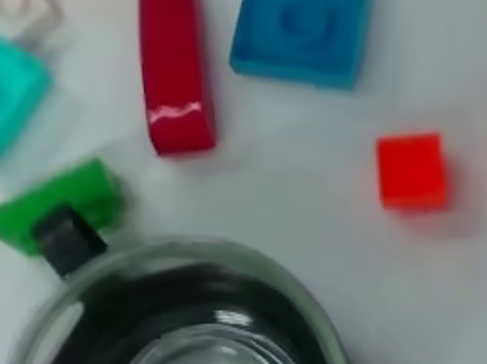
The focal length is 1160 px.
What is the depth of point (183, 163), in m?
0.30
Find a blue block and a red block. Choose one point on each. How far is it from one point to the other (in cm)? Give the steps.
Blue block: pixel (300, 31), depth ≈ 29.5 cm
Red block: pixel (181, 125), depth ≈ 29.2 cm
Difference across the image ≈ 3.9 cm
Depth difference = 29.5 - 29.2 = 0.3 cm
Total distance = √(difference across the image² + depth difference²) = √(3.9² + 0.3²) = 3.9 cm
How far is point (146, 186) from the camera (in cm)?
30.0
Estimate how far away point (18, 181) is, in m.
0.31
